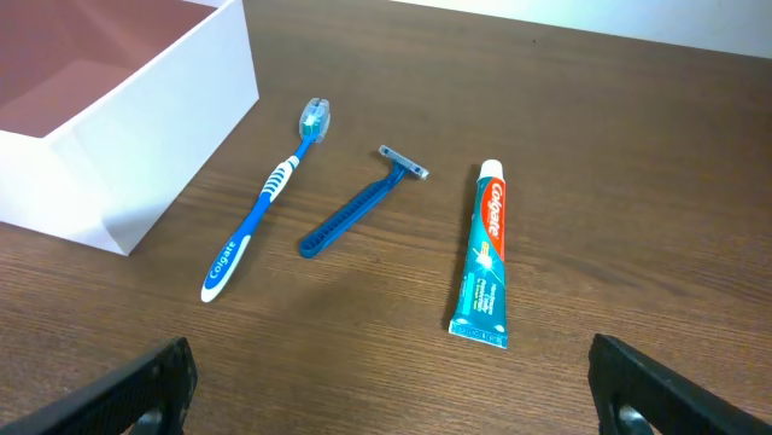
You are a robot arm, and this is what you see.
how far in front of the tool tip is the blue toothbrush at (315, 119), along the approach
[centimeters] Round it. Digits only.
26
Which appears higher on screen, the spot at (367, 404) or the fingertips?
the fingertips
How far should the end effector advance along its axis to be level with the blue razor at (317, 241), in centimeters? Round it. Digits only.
16
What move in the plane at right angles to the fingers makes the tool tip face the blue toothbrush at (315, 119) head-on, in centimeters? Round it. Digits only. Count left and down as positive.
[+6, -1]
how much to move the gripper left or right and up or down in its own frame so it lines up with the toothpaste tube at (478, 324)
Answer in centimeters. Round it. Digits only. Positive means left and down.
[-6, +8]
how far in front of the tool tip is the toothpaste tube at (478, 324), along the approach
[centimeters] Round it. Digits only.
11
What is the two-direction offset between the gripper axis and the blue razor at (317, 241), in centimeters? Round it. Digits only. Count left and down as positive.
[+4, +5]
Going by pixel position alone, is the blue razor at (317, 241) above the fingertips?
yes
